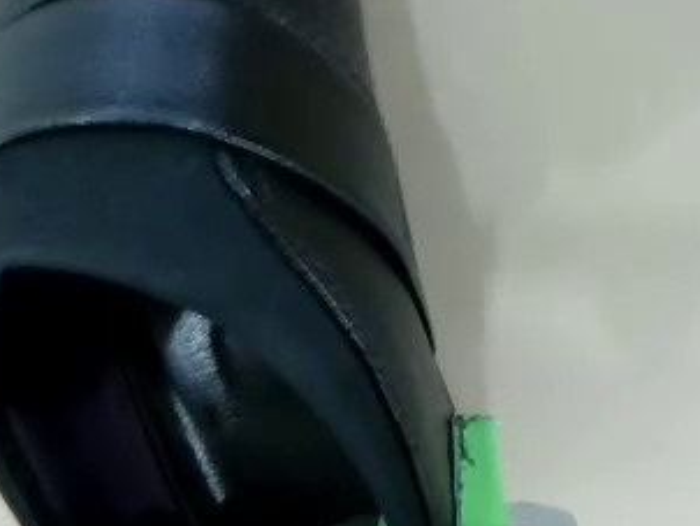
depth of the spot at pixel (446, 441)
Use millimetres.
I'd estimate 111 mm.
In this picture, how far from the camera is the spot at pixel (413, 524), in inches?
Roughly 3.8 in from the viewpoint.
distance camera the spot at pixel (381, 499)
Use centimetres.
It's roughly 9.6 cm from the lens.
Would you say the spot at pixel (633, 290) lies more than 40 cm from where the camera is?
no
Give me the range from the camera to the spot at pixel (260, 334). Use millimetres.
Looks like 88 mm.
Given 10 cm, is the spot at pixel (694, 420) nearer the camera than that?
no
